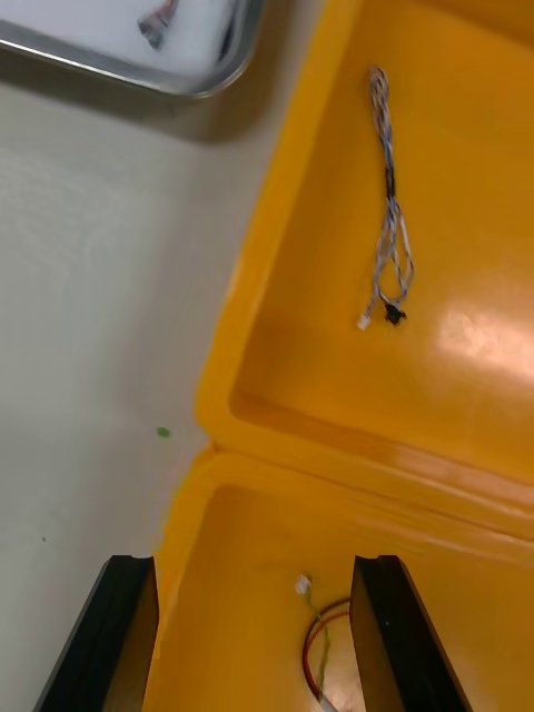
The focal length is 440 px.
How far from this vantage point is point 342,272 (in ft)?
0.879

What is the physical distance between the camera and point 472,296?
0.275 metres

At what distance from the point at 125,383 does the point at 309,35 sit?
23.9 cm

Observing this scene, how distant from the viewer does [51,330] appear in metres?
0.253

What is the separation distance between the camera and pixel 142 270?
26.0 centimetres

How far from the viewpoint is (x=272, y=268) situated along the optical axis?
0.202m

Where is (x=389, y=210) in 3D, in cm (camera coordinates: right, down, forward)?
(8.1, -8.8, 26.7)

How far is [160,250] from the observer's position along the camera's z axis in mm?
261

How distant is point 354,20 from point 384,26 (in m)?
0.086

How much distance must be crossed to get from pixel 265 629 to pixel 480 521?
0.149 metres

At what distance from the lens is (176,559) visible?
0.201 metres

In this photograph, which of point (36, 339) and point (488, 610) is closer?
point (36, 339)

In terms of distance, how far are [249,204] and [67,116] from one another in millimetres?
117

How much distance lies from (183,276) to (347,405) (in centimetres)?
12.7

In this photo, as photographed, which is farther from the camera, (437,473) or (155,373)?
(155,373)

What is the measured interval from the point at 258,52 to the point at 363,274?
14.7cm

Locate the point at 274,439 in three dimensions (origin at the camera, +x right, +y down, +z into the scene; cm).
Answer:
(0.8, 3.9, 20.3)

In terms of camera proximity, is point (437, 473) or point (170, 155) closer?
point (437, 473)

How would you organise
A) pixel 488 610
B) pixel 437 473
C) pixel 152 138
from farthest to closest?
pixel 488 610 > pixel 152 138 > pixel 437 473

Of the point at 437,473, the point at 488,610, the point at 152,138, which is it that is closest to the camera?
the point at 437,473

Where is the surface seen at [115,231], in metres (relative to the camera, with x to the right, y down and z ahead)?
(-0.084, -0.073, 0.258)

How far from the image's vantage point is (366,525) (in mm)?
274

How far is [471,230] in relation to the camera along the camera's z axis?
0.273 m
